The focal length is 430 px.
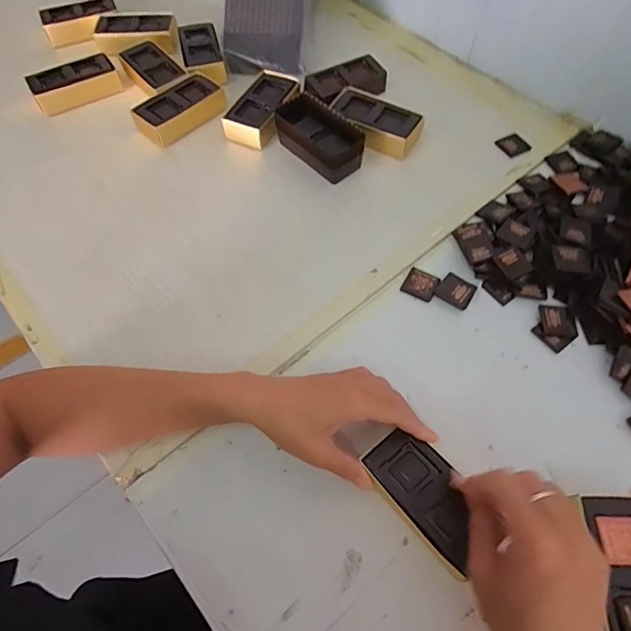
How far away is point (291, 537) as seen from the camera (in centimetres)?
35.4

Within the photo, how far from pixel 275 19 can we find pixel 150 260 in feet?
1.315

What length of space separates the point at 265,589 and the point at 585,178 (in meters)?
0.576

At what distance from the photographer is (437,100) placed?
2.103 feet

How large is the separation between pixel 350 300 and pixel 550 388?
0.214 m

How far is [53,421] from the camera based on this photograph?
347 millimetres

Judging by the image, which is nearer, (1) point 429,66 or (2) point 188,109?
(2) point 188,109

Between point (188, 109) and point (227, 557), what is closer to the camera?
point (227, 557)

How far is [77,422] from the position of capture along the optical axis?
350 mm

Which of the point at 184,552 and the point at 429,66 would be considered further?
the point at 429,66

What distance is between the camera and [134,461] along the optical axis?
0.383m

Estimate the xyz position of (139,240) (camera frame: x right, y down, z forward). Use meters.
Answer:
(-0.204, -0.087, 0.511)

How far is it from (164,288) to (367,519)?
31.7 centimetres

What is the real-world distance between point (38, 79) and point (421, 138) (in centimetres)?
54.9

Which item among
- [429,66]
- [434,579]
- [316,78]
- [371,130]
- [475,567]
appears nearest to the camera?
[475,567]

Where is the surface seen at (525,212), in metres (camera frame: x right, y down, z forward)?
(0.243, -0.118, 0.504)

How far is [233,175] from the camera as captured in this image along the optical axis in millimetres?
577

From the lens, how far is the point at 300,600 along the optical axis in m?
0.328

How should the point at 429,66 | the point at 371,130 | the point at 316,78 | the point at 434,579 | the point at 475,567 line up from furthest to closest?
the point at 429,66
the point at 316,78
the point at 371,130
the point at 434,579
the point at 475,567

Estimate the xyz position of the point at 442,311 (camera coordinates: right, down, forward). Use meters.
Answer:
(0.134, -0.004, 0.456)

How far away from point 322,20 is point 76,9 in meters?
0.400

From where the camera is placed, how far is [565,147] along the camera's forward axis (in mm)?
578

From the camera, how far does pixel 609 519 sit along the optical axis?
327 mm
